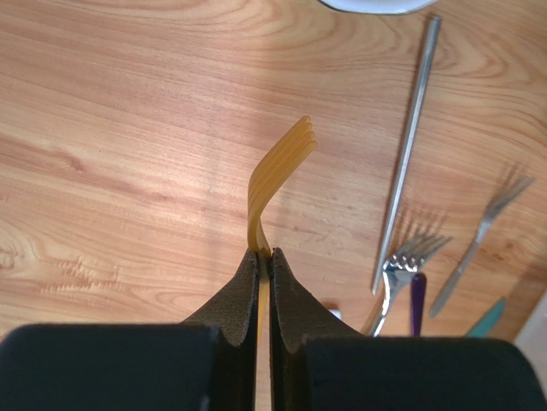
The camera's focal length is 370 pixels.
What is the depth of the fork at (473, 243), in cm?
26.4
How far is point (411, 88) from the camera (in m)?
0.214
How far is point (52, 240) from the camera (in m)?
0.259
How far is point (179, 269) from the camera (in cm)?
27.1
